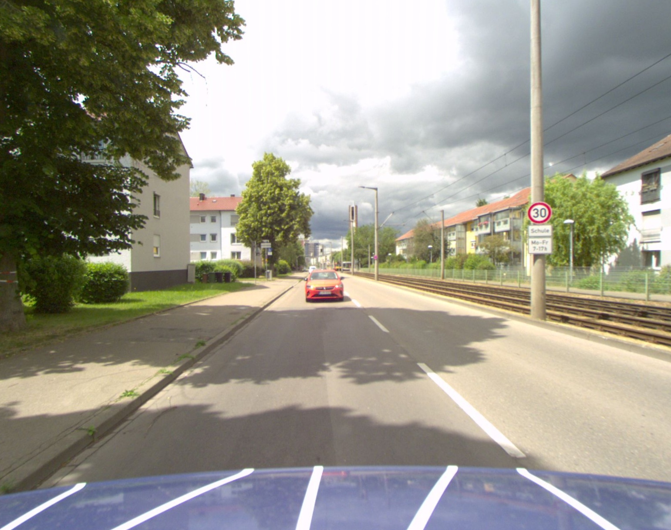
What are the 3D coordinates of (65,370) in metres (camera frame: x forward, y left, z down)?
(6.06, 4.29, 1.66)

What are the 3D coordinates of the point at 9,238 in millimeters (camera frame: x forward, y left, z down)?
(7373, 6297, -500)

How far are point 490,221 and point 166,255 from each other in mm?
41175

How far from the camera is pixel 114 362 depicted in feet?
21.7

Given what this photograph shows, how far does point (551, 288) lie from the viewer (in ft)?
74.5

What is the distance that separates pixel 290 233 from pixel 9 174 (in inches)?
1761

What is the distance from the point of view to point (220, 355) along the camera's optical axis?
7.77 m

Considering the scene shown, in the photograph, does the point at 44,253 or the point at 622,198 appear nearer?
the point at 44,253

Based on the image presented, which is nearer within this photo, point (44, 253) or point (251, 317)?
point (44, 253)

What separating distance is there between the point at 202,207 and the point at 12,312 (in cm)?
4999

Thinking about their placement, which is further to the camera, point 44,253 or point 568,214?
point 568,214

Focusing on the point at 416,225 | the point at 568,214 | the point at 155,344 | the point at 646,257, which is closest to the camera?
the point at 155,344

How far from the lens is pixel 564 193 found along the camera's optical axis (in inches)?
1098

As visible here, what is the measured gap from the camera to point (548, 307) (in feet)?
48.9

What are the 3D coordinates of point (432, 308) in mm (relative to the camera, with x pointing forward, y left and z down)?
(15074, -3587, 1648)

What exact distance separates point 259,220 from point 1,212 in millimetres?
42683

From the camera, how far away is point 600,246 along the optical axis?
2798 cm

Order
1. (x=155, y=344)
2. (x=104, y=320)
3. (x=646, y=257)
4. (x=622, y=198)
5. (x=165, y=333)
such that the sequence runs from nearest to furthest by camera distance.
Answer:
1. (x=155, y=344)
2. (x=165, y=333)
3. (x=104, y=320)
4. (x=646, y=257)
5. (x=622, y=198)

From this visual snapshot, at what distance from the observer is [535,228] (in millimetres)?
10799

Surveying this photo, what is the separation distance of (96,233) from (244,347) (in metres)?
4.20

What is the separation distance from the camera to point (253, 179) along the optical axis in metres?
50.5

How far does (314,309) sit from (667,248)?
2572cm

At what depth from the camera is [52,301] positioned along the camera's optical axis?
1212cm
